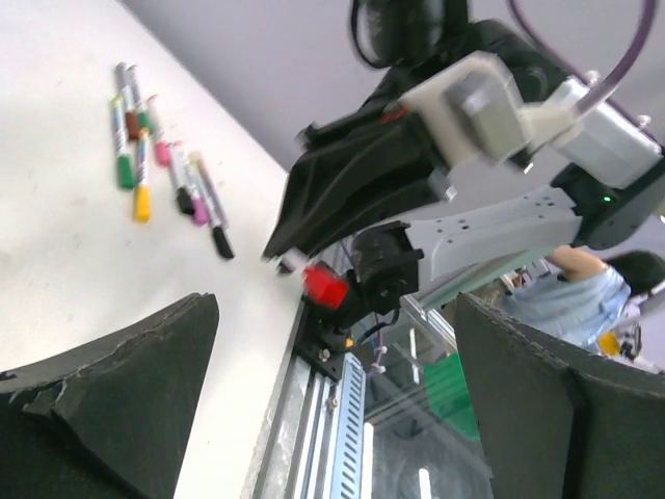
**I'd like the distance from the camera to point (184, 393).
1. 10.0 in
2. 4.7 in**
2

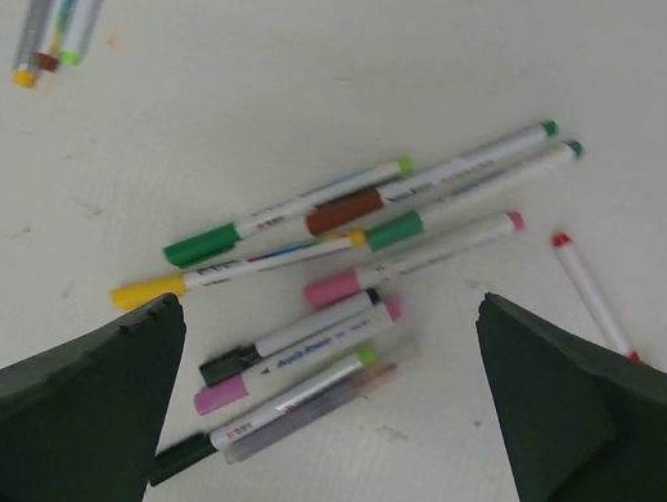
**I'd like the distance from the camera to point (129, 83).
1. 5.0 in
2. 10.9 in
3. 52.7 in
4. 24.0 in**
2

